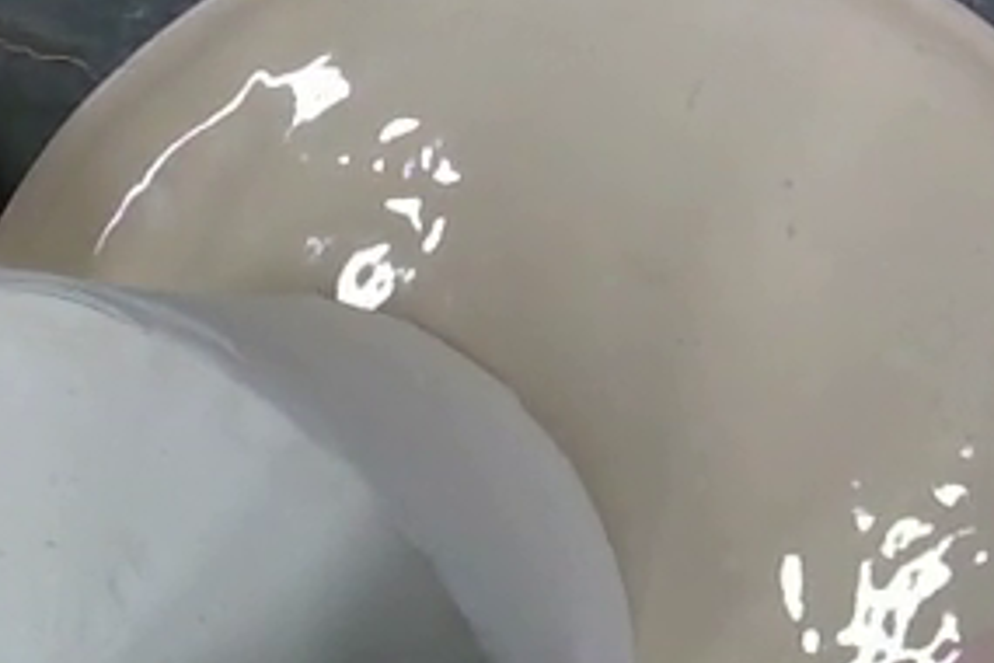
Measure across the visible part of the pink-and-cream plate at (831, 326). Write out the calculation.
Real span ≈ 9.0 cm
Edges: (603, 518), (972, 14)
Span in the image = √((972 - 603)² + (518 - 14)²) = 625 px
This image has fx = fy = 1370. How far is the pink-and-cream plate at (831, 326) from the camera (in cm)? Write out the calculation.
Distance from the camera = focal length · real span / span in the image = 1370 · 9.0 / 625 = 19.7 cm
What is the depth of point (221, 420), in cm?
12.0
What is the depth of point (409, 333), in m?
0.22
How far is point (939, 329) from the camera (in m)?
0.20
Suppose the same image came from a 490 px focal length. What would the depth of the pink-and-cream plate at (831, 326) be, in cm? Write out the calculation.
Distance from the camera = focal length · real span / span in the image = 490 · 9.0 / 625 = 7.1 cm
